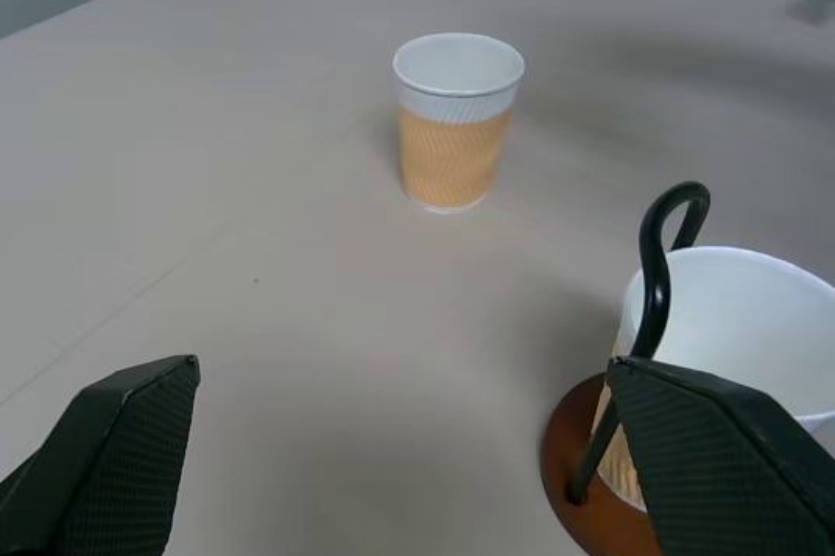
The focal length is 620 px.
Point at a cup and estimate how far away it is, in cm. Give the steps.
Pixel: (458, 78)
Edges: (458, 33), (458, 211)
Apparent size = 211 - 33 = 178 px
True size ≈ 10.3 cm
Depth = focal length × true size / apparent size = 620 × 10.3 / 178 = 35.9 cm
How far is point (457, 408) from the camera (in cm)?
28.5
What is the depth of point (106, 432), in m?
0.070
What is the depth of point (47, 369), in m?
0.320
